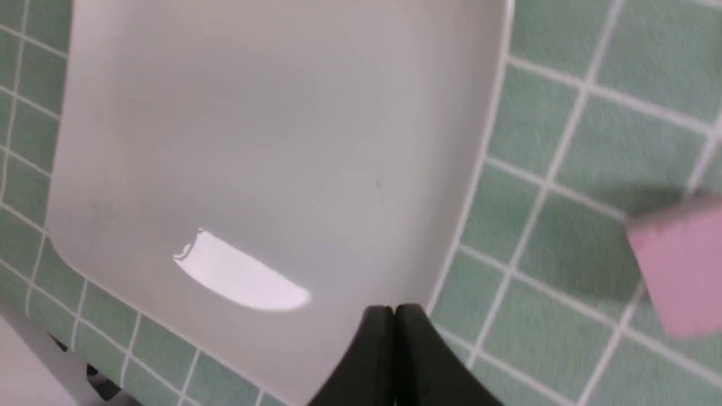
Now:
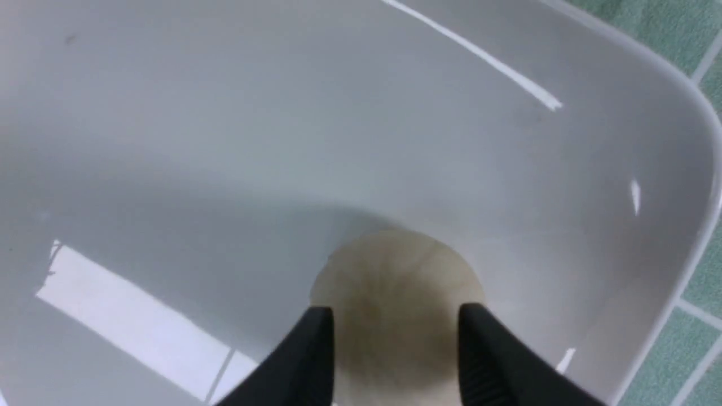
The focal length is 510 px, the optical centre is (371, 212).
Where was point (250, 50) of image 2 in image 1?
out of view
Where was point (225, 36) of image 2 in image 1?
out of view
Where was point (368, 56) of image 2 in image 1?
out of view
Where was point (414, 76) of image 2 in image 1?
out of view
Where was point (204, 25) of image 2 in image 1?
out of view
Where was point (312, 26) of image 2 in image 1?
out of view
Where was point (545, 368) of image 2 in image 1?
on the gripper
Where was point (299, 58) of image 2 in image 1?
out of view
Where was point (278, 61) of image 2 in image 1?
out of view
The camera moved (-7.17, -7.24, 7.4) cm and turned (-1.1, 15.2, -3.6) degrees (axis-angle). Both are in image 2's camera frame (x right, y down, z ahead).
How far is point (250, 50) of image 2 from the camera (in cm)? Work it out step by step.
Match in image 1: out of view, so can't triangulate
Estimated depth ≈ 16.7 cm
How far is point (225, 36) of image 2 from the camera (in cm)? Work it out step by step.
Match in image 1: out of view, so can't triangulate
Estimated depth ≈ 16.8 cm
